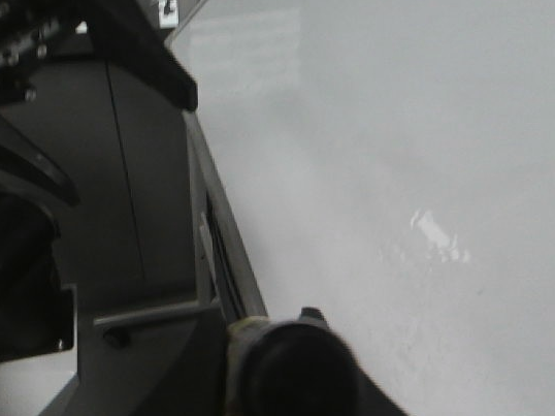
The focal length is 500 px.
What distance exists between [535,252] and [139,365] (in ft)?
4.006

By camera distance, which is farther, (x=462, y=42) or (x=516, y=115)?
(x=462, y=42)

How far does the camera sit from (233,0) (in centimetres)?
70.0

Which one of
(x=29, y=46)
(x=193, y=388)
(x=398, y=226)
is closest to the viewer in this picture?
(x=193, y=388)

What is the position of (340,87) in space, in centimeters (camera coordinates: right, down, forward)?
(5.8, -11.1, 46.6)

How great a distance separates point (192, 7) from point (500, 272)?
2.366ft

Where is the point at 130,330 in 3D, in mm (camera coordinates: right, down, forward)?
(-410, 343, 1402)

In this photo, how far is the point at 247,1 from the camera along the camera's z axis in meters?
0.672

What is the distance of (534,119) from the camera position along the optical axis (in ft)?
1.046

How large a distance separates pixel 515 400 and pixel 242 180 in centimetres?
32.2

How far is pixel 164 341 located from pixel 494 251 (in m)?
1.214

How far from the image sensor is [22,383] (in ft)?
1.563

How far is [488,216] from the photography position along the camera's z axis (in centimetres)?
31.8

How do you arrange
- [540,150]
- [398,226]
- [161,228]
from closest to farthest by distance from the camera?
[540,150] → [398,226] → [161,228]

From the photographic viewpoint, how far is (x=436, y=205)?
0.346 metres

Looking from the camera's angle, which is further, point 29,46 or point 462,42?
point 462,42

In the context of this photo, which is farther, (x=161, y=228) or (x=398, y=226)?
(x=161, y=228)

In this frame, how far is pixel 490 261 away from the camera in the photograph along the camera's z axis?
0.306 m

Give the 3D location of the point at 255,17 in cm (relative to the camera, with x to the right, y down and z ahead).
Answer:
(-2.8, -24.1, 64.2)

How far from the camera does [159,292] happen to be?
1.392 m

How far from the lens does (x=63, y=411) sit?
0.497m

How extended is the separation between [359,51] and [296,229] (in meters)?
0.174

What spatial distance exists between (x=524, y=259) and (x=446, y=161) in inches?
3.51
